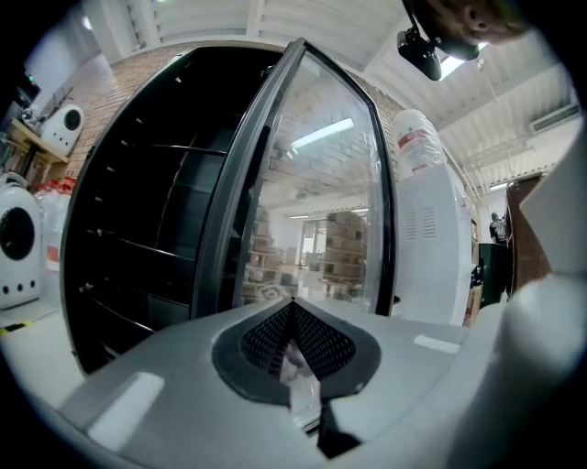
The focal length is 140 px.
Which sits in front relative to the camera, point (416, 261) or point (355, 326)?
A: point (416, 261)
B: point (355, 326)
B

What depth would a depth sensor at the camera report for point (394, 196)?
A: 30 centimeters
B: 14 centimeters
A

For my depth test, please say which of point (237, 115) and point (191, 263) is the farther object.
A: point (237, 115)
B: point (191, 263)
A

What is the true 3D distance from point (416, 261) to point (191, 263)?
A: 171 centimeters
B: 82 centimeters
B

Give an estimate of the distance between point (237, 115) and point (390, 268).
A: 152 centimeters
B: 80 centimeters
B

Point (394, 196) and point (386, 252): distance?
A: 15 centimeters
B: 9 centimeters
C: 25 centimeters
D: 5 centimeters
A

I want to know how far point (386, 252) is from the camera.
A: 52 centimeters
B: 29 centimeters
B

Camera distance of point (390, 268)?
A: 14 centimeters
B: 28 centimeters
B

